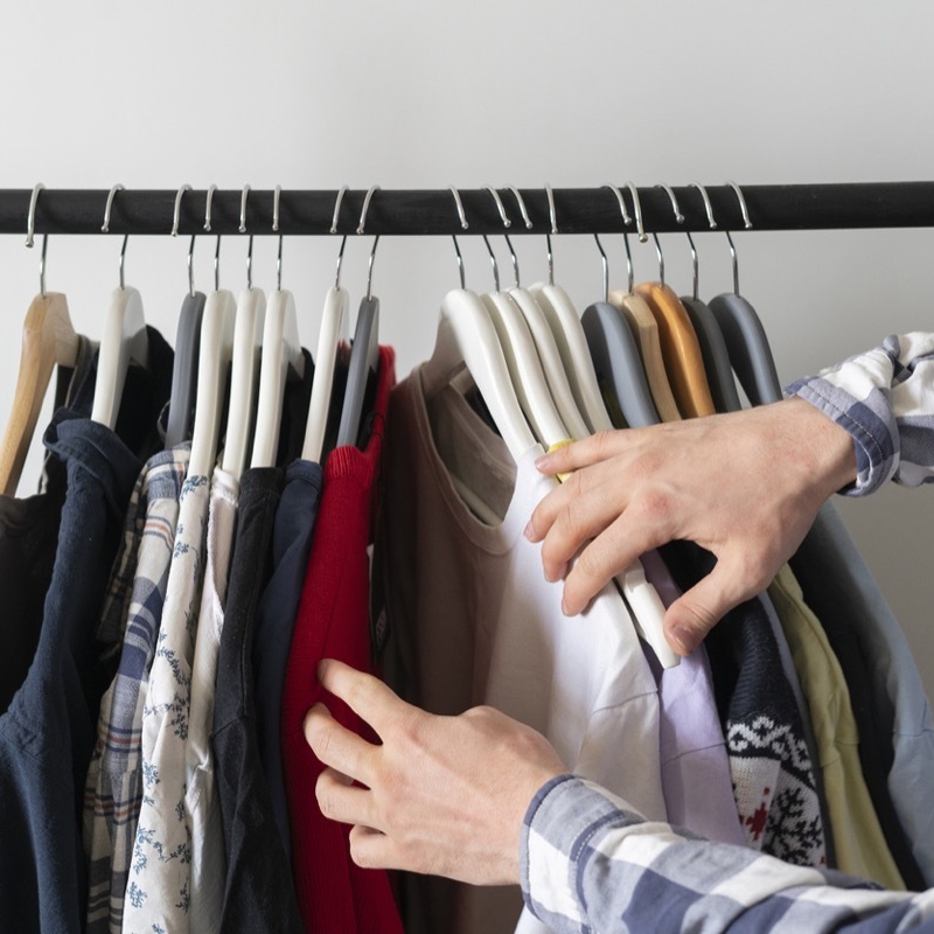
Q1. What's the depth of the gray plastic hanger at (183, 344) in this frame?
A1. 91.2 centimeters

